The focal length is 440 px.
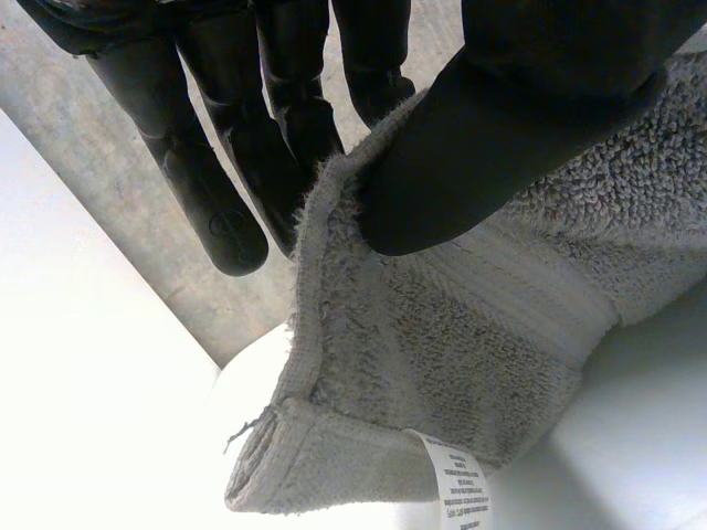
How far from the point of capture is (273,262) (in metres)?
0.673

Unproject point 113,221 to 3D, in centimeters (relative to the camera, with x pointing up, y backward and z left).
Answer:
(7.0, -63.5, 35.6)

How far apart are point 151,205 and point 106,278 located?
0.125m

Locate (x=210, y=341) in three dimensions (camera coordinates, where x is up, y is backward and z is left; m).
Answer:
(-0.117, -0.694, 0.231)

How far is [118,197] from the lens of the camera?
0.628 metres

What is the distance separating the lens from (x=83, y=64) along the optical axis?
0.585m

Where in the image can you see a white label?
(464, 498)

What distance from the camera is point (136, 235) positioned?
25.34 inches

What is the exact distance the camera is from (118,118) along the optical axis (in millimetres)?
603

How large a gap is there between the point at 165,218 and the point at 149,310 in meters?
0.138

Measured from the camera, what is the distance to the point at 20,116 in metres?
0.591

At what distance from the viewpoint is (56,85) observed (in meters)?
0.586

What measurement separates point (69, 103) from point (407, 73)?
473mm

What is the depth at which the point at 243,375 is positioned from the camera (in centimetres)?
61.1

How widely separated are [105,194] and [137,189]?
46 mm
